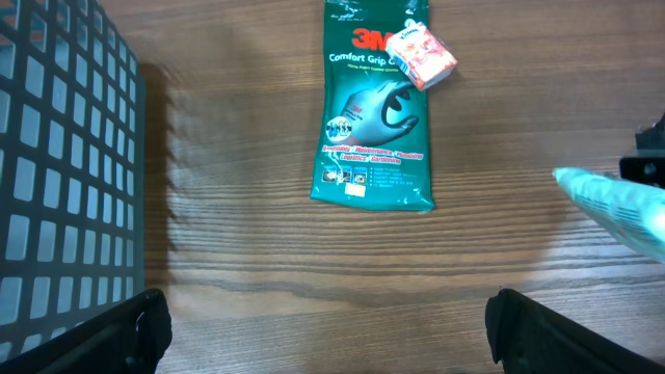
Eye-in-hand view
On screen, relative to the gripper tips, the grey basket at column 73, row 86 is higher.
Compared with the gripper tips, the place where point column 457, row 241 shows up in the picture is higher.
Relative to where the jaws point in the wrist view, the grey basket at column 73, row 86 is 2.8 cm up.
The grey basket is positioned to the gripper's left.
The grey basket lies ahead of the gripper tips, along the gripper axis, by 20.1 cm.
